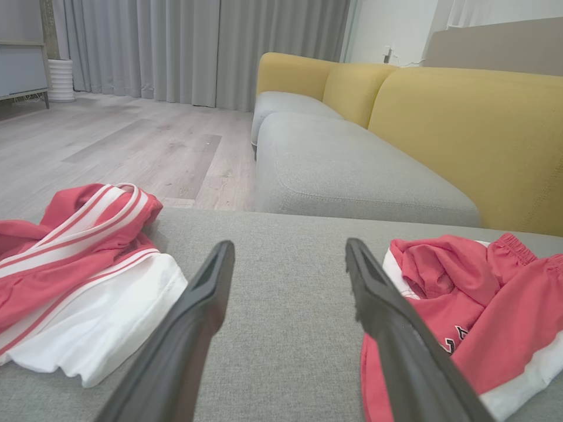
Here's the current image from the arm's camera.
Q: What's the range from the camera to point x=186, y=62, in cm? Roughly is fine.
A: It's about 338 centimeters away.
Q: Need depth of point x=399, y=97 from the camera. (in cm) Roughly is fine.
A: About 134 centimeters from the camera.
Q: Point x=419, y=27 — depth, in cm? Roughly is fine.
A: I'd say 178 centimeters.
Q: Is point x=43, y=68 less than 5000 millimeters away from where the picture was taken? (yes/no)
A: yes
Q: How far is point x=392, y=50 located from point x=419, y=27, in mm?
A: approx 360 millimeters
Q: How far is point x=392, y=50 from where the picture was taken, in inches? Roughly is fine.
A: It's 84 inches away.
